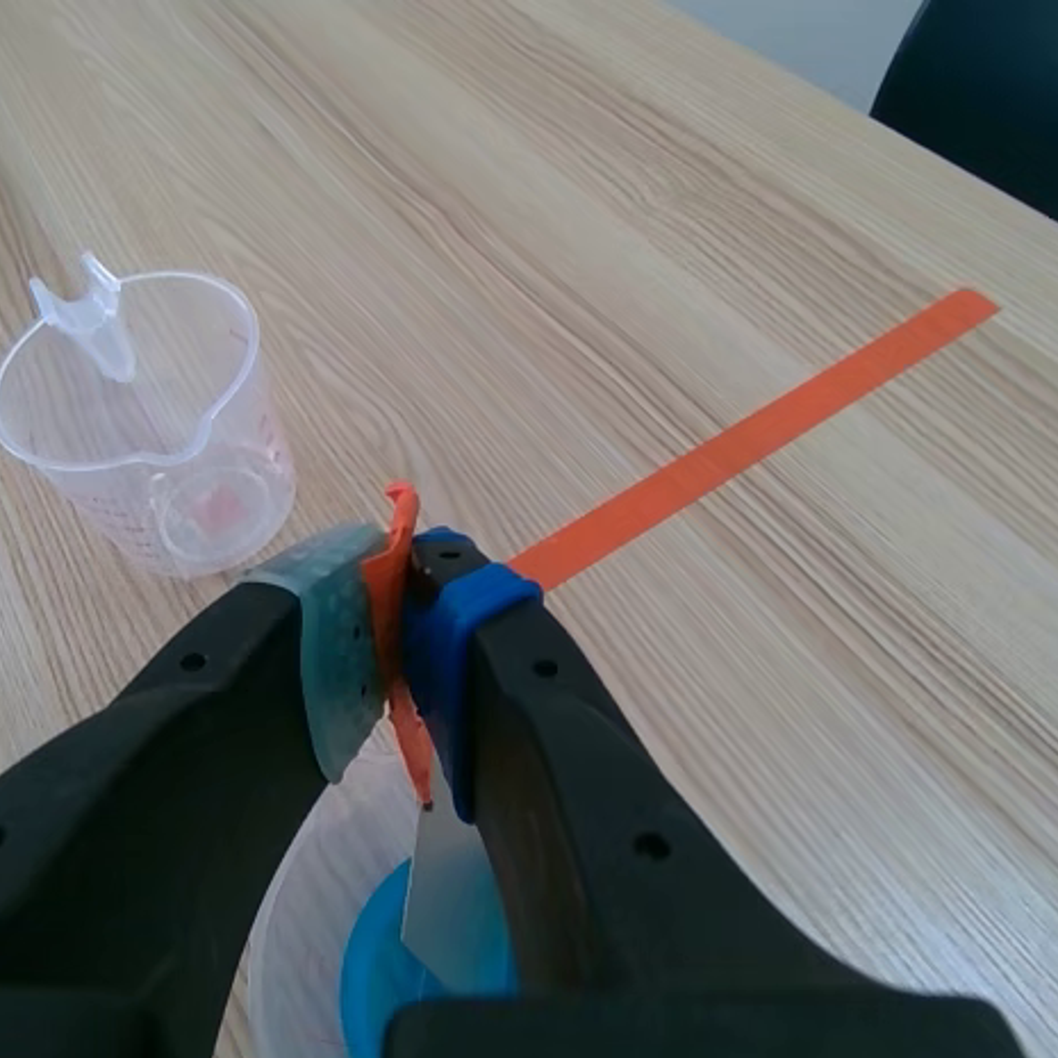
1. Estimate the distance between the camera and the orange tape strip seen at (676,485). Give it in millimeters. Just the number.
345
